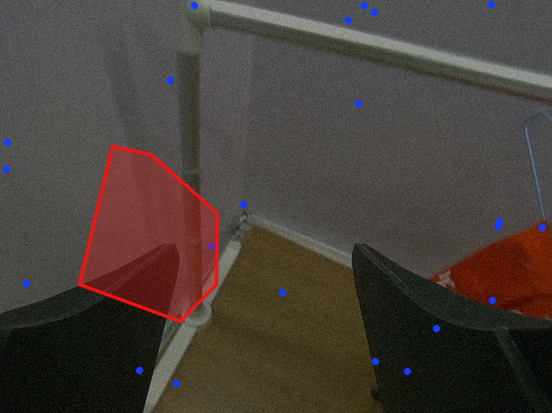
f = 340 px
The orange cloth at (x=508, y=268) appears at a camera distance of 17 inches.
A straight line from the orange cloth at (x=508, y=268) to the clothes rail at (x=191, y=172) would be 16 inches long.
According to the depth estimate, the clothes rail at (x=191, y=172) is 15 inches from the camera.
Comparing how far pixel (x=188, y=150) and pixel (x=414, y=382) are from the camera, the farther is pixel (x=188, y=150).
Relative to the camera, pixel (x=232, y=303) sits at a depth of 27 inches.
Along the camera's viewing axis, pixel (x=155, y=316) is 5 inches out.
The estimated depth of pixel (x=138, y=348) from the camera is 4 inches.
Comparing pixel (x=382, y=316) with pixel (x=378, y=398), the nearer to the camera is pixel (x=382, y=316).
